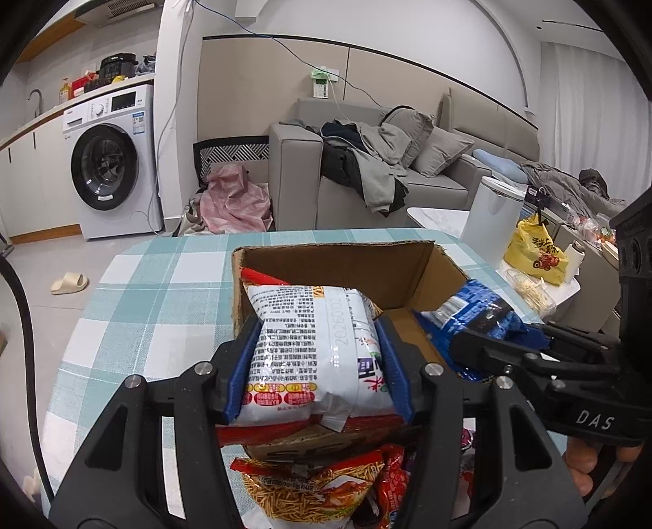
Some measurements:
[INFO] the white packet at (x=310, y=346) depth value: 91 millimeters
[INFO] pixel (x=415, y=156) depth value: 2019 millimeters
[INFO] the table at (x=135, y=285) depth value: 368 millimeters
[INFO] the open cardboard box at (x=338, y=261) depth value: 295 millimeters
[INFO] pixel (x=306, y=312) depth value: 103 millimeters
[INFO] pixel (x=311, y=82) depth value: 2110 millimeters
